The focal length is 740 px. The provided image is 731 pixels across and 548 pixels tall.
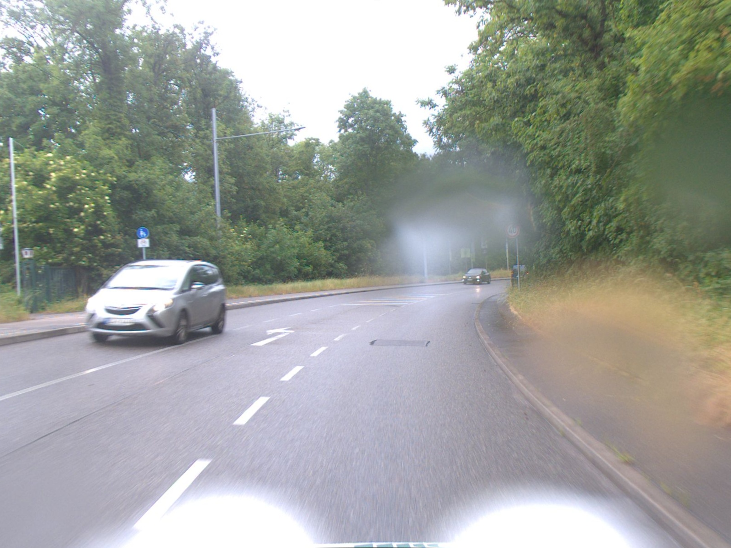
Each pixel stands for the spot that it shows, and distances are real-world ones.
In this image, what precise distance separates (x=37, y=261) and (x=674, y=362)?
87.4ft

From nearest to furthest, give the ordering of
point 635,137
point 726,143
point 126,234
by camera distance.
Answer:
point 726,143 < point 635,137 < point 126,234

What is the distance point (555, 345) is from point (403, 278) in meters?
55.8

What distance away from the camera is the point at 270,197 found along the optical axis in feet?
208

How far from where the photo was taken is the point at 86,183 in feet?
96.8

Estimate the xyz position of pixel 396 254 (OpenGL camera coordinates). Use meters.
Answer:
(3.16, 1.95, -75.34)

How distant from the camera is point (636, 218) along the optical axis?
527 inches

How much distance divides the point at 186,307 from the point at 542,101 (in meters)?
9.02

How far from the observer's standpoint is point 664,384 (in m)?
8.06

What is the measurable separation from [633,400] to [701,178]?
5.46 meters

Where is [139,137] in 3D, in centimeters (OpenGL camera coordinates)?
(-1237, 711, -4044)

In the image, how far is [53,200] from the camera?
2838cm

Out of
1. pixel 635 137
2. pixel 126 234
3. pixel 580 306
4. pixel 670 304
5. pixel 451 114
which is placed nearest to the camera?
pixel 670 304

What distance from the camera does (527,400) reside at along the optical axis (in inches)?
354

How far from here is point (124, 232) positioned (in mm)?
31514

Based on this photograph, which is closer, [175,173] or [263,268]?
[175,173]

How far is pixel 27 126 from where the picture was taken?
42.9m

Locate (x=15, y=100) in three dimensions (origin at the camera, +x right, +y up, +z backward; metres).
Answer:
(-19.66, 9.32, -41.66)

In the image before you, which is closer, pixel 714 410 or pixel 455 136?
pixel 714 410

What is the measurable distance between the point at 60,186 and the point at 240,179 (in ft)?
103

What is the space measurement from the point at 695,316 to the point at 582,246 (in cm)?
1436

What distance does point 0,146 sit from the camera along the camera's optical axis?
46.3m

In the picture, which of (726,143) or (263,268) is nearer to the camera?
(726,143)
